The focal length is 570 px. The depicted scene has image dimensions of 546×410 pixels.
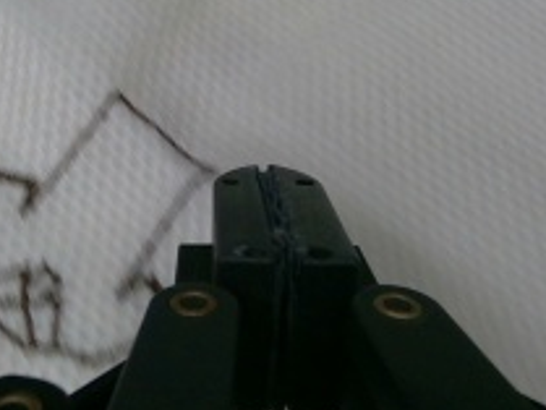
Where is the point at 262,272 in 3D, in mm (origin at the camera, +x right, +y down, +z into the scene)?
(-2, 9, 78)

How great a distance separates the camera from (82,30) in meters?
0.16

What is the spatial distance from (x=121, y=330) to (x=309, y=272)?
2.81 inches

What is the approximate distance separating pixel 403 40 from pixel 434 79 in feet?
0.05

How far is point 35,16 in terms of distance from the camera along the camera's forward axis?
0.523 ft

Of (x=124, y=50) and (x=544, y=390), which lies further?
(x=124, y=50)

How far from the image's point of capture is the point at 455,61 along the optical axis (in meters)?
0.16

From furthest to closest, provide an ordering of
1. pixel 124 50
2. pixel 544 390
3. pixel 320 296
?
1. pixel 124 50
2. pixel 544 390
3. pixel 320 296

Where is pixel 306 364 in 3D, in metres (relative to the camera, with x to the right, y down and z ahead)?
(0.004, 0.022, 0.080)

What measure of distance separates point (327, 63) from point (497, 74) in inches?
1.83

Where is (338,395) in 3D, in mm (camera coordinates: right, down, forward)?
(9, 26, 80)

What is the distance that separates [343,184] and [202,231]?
0.125ft

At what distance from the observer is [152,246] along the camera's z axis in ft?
0.46

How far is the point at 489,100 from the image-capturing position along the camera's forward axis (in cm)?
15.9

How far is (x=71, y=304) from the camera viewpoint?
133 mm

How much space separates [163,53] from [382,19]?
64 mm

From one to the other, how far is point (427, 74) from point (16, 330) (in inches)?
4.97

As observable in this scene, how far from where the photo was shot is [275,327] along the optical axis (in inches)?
3.12

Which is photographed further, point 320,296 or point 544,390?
point 544,390

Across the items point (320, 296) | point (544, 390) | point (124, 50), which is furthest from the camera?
point (124, 50)

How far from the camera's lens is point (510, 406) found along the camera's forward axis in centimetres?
5.8

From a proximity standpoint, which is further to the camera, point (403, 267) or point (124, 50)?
point (124, 50)

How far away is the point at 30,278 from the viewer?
0.13m
